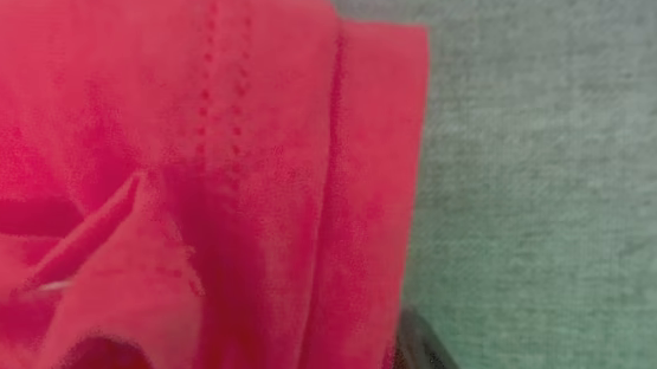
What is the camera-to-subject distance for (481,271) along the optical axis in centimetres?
9.6

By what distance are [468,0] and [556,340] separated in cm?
5.6

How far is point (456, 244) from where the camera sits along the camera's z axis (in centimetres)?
9.7

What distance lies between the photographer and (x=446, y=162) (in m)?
0.098

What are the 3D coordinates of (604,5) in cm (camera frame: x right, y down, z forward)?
(4.3, -2.8, 9.9)

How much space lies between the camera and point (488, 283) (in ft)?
0.315

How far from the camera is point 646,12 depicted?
9.8 centimetres

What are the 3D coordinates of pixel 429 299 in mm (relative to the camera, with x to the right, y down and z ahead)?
(16, 19, 97)

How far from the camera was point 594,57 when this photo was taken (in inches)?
3.85

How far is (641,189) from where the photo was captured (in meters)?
0.095

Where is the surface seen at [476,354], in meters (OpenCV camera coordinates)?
(0.024, 0.027, 0.096)

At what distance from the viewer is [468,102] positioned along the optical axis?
0.099 meters

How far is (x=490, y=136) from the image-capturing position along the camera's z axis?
98mm
